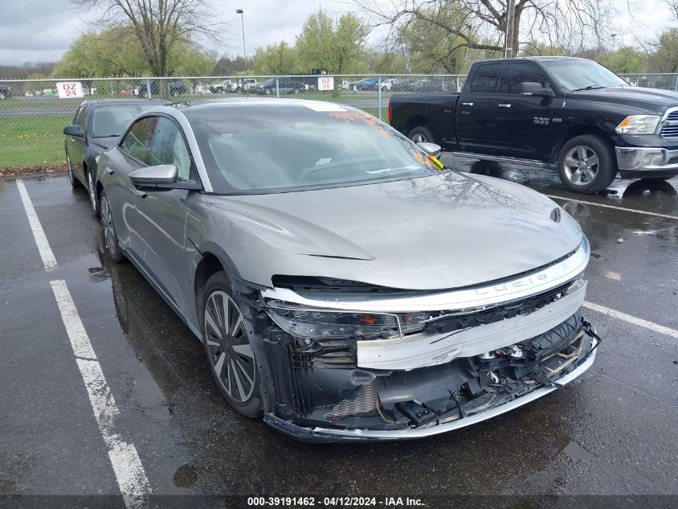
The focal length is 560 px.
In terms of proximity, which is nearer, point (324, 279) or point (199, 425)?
point (324, 279)

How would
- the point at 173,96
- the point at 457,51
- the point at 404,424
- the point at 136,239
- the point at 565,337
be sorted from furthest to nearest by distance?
the point at 457,51 > the point at 173,96 > the point at 136,239 > the point at 565,337 > the point at 404,424

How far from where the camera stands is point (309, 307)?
2.38 metres

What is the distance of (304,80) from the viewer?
16.7 meters

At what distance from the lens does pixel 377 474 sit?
2.56 m

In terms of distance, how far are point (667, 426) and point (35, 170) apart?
12.6 metres

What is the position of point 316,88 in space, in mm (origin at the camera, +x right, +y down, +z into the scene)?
(-669, -5007, 16829)

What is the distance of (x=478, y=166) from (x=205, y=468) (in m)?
9.42

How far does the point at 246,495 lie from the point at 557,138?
7.76m

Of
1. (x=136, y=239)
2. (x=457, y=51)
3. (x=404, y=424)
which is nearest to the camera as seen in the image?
(x=404, y=424)

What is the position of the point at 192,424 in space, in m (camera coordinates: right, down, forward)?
(-0.78, 0.91, 2.98)

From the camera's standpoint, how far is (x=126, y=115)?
8.46 m

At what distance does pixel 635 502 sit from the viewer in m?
2.35

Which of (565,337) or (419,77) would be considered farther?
(419,77)

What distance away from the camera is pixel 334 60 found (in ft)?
173

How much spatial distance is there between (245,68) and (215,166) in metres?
65.4

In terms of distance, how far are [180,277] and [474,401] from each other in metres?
1.96

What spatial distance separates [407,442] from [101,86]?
47.8 feet

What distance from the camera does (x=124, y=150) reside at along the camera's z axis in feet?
16.8

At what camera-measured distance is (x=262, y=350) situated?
8.34 feet

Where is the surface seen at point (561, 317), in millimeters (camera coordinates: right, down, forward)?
(1123, 316, 2800)

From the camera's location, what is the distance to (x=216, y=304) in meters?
2.98

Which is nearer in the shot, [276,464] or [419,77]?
[276,464]
